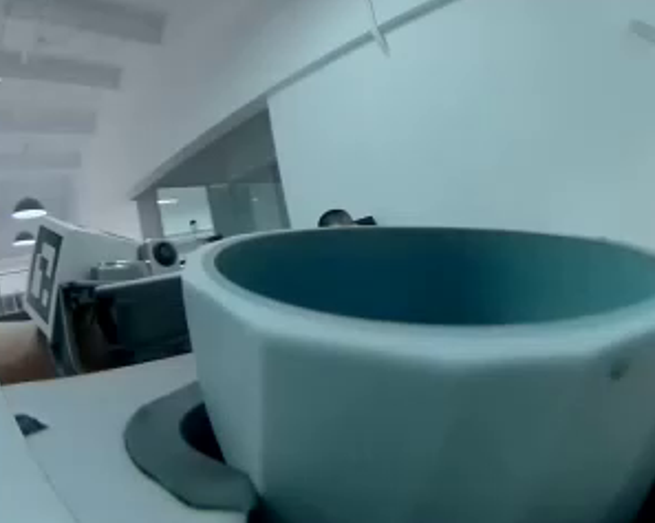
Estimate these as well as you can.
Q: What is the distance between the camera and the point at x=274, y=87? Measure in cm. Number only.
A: 212
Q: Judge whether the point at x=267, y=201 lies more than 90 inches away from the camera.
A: yes
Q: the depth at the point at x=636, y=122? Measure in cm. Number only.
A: 86
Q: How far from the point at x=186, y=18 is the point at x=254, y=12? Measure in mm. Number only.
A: 1174
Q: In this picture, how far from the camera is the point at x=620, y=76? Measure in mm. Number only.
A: 838
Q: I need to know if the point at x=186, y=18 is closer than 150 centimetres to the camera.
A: no
